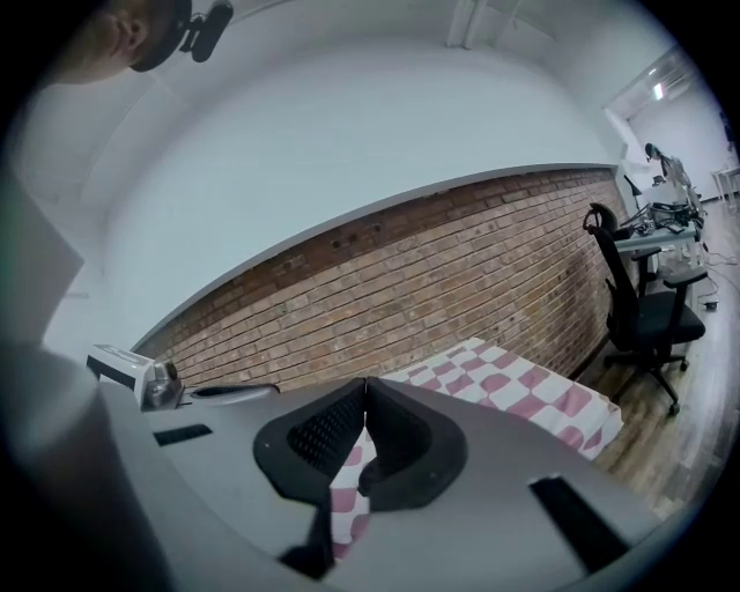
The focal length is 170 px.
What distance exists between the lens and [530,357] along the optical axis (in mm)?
719

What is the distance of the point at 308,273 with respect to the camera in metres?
0.739

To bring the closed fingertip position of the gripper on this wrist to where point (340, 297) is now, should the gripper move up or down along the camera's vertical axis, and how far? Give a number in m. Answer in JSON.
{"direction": "up", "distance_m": 0.036}

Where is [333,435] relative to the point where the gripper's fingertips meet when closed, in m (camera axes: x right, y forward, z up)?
(-0.012, -0.035, -0.017)

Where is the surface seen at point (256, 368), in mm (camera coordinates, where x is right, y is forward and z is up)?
(-578, 746, -375)

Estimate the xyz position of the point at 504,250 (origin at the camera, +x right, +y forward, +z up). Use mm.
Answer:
(650, 721, 212)

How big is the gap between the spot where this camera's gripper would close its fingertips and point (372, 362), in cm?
67.5

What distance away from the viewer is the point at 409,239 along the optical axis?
730mm

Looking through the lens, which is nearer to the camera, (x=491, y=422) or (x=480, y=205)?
(x=491, y=422)

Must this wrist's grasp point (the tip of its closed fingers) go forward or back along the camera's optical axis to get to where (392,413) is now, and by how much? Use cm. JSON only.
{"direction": "back", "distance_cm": 3.0}

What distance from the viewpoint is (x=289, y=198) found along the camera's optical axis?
59.7cm

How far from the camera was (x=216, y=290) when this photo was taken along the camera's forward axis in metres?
0.748

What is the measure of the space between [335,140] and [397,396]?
2.881 feet

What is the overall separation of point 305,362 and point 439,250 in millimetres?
784

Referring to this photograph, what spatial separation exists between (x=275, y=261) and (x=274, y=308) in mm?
213

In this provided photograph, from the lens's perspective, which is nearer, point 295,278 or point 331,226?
point 331,226

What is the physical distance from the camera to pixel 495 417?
0.180 feet

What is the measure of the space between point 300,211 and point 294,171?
0.189m

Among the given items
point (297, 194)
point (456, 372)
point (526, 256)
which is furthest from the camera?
point (526, 256)

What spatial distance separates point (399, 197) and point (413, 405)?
2.311 ft

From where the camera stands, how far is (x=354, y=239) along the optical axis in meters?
0.734

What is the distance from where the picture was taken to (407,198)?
0.655 metres

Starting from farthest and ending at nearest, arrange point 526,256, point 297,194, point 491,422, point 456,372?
1. point 526,256
2. point 297,194
3. point 456,372
4. point 491,422

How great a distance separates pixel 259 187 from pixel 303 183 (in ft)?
0.663

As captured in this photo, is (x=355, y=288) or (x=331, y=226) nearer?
(x=331, y=226)

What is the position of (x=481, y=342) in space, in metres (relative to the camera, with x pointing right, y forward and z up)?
(0.454, 0.639, -0.203)

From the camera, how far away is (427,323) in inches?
28.69
